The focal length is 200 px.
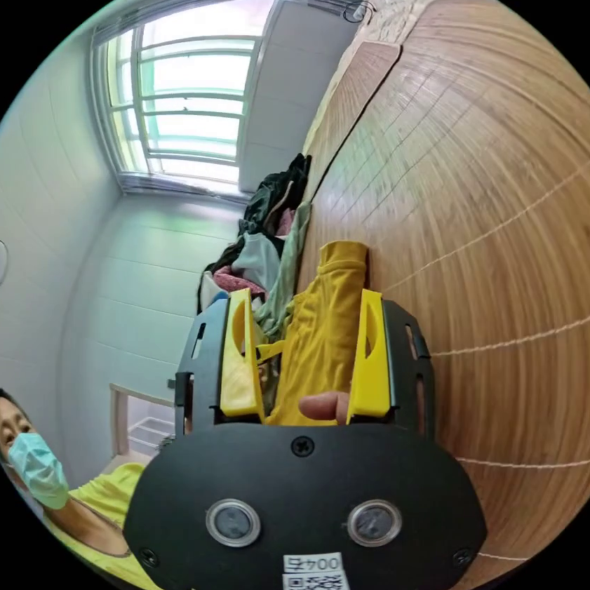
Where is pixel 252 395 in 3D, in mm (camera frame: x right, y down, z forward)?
(-16, 36, 64)

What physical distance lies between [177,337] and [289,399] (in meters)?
2.359

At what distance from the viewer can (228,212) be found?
2.885 meters

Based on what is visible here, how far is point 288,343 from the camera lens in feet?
1.684

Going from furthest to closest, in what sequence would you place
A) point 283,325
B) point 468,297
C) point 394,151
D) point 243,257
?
1. point 243,257
2. point 283,325
3. point 394,151
4. point 468,297

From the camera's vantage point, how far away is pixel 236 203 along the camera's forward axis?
113.10 inches

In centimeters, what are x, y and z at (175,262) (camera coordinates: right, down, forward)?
(-169.5, -46.2, 246.3)

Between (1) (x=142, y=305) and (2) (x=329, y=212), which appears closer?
(2) (x=329, y=212)

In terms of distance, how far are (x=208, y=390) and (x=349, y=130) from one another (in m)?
0.611

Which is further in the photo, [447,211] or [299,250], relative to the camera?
[299,250]

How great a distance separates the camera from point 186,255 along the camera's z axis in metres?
2.540

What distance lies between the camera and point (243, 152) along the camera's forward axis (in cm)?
206.1

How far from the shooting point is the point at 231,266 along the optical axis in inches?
39.13

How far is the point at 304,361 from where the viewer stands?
14.25 inches

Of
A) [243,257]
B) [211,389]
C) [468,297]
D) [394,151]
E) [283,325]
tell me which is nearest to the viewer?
[211,389]

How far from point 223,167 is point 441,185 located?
3.107 meters

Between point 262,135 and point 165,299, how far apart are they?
2.354 meters

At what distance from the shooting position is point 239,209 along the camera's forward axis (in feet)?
9.667

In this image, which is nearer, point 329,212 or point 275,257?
point 329,212

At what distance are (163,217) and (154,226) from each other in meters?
0.189

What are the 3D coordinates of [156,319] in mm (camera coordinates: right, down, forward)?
(-1808, 310, 2181)

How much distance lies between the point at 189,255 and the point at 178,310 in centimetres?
79.1

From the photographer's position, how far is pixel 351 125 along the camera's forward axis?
395 mm
